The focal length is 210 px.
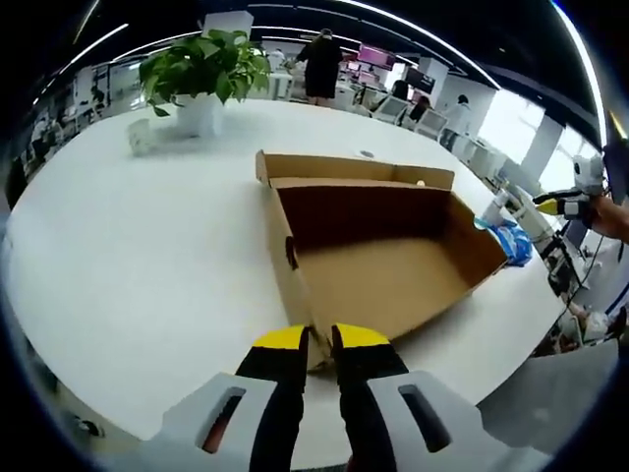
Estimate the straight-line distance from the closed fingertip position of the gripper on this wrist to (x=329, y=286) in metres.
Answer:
0.09

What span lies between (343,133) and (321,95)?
90.92 inches

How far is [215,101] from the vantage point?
39.0 cm

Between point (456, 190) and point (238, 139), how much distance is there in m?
0.66

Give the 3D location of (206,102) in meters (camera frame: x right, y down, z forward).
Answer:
(-0.282, -0.321, 0.374)

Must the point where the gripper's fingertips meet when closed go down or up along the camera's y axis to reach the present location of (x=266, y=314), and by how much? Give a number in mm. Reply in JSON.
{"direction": "down", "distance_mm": 30}

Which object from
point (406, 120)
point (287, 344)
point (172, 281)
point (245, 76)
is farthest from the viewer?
point (406, 120)

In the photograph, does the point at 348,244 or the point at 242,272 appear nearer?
the point at 242,272

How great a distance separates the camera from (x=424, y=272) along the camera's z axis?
261 mm

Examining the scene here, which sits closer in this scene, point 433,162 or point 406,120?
point 433,162

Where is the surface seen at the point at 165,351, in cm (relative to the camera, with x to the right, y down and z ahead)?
(-15.2, 11.4, 13.3)

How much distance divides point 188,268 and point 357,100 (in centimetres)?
370.4

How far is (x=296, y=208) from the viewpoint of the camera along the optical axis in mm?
211

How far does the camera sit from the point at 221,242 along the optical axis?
240mm

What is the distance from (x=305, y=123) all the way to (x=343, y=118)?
27.3cm

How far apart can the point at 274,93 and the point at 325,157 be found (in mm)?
3044

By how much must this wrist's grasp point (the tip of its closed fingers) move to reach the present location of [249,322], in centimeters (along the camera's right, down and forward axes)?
(-6.9, 3.6, 5.8)

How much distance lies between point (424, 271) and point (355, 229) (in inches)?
4.56

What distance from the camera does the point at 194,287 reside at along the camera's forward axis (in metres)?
0.19

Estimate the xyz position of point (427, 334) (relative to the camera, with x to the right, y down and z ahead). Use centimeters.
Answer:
(12.7, 12.2, 20.7)

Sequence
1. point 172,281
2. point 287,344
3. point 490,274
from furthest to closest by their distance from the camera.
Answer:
point 490,274, point 172,281, point 287,344

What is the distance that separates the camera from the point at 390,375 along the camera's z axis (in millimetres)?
63

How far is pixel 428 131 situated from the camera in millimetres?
2636

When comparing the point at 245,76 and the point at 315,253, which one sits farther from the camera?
the point at 245,76

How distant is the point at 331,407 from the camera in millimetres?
140

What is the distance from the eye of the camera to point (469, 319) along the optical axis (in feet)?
0.76

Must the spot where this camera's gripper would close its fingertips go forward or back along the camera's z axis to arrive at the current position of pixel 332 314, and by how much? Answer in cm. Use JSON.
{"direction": "forward", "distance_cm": 7.0}
